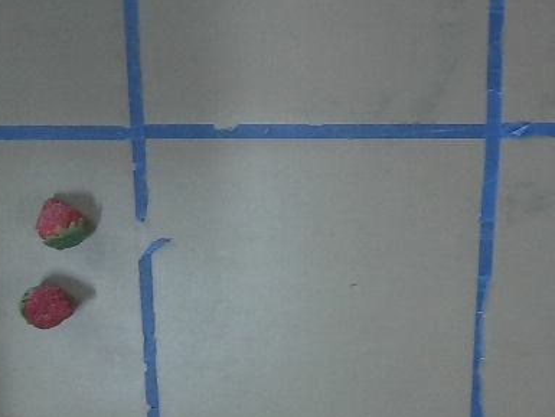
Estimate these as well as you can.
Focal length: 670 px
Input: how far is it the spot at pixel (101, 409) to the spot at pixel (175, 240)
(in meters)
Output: 0.148 m
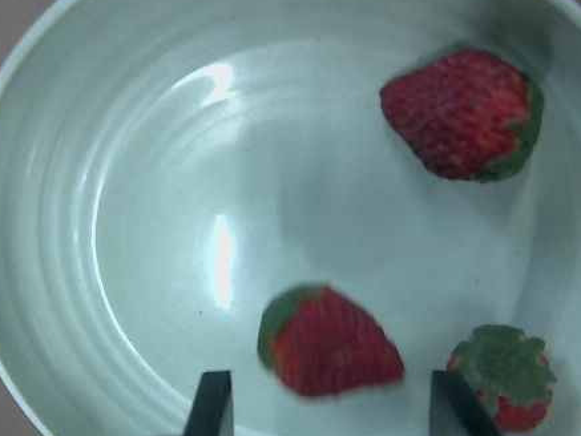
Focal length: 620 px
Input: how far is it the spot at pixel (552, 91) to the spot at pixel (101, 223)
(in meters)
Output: 0.129 m
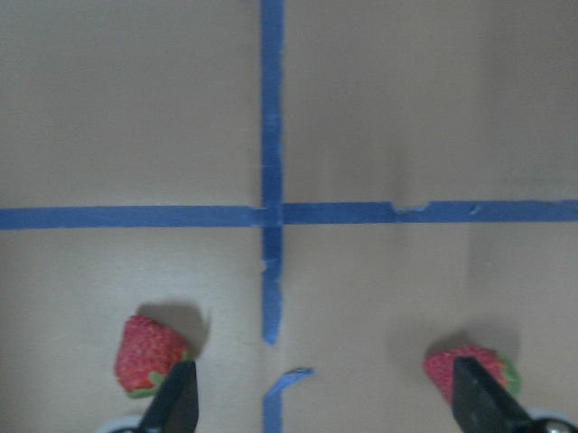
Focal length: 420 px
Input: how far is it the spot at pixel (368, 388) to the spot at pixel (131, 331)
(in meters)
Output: 0.114 m
